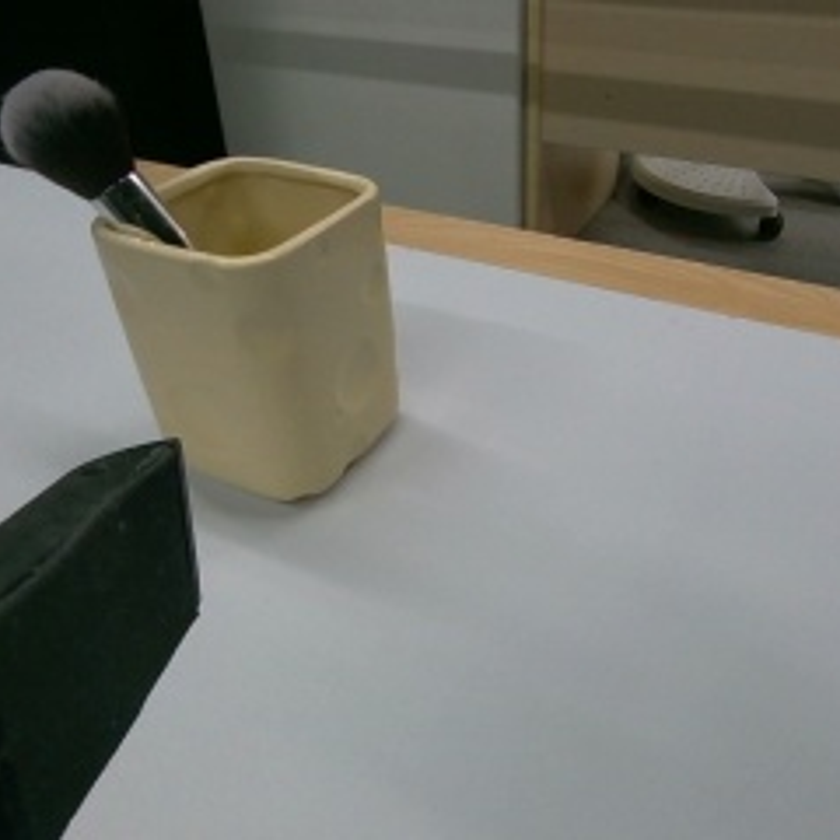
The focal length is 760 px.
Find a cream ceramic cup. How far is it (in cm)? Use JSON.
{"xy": [253, 313], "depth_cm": 24.1}
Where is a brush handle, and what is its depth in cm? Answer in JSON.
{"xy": [131, 204], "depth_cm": 25.3}
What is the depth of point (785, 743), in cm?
21.9
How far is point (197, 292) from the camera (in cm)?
24.1
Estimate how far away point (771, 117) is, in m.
1.30
